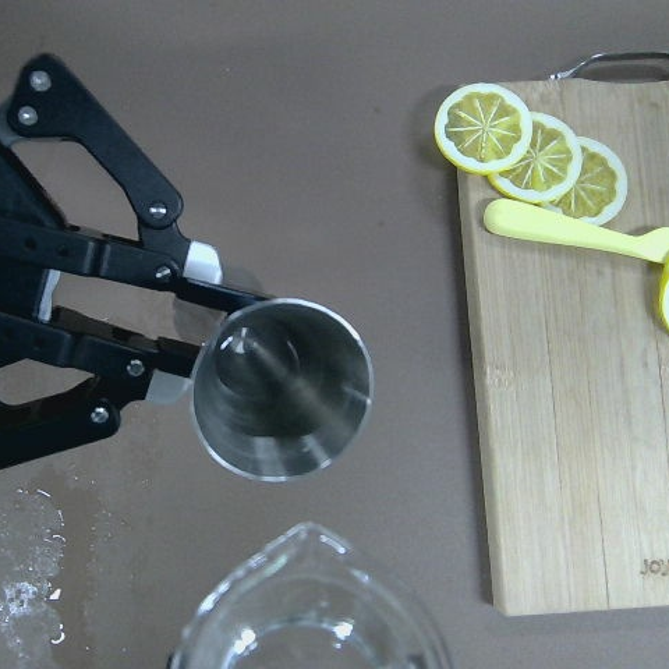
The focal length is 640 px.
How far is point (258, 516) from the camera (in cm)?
40.3
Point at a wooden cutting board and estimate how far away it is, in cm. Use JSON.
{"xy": [581, 377], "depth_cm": 39.5}
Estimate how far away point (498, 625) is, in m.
0.400
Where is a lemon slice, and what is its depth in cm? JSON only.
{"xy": [482, 121], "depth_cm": 39.9}
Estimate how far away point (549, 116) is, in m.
0.398
